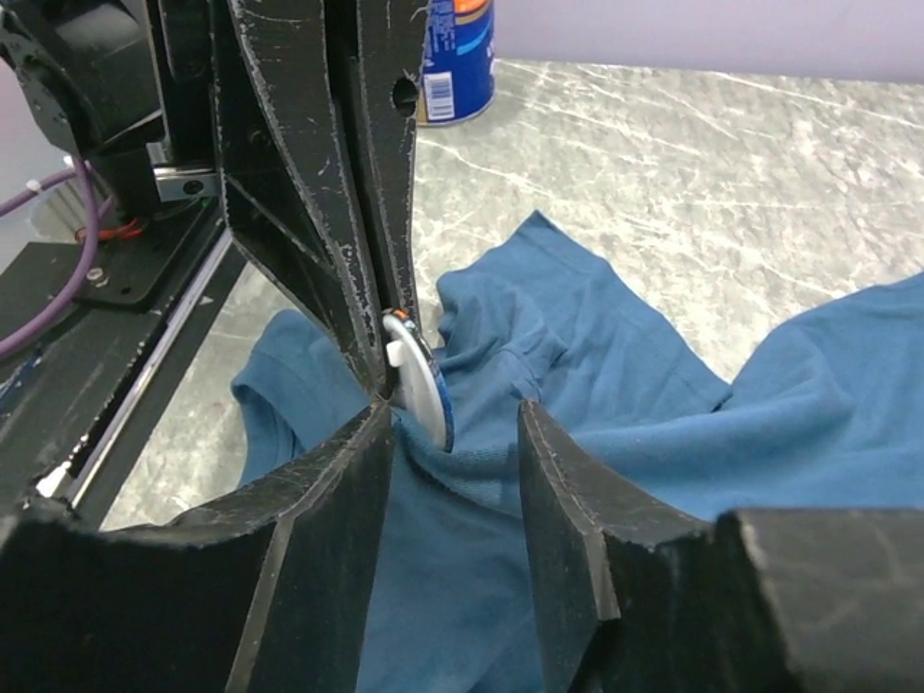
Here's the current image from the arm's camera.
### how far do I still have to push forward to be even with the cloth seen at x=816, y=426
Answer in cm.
7.4

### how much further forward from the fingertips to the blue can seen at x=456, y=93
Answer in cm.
37.1

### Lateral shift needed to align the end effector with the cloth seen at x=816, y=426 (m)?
right: 0.183

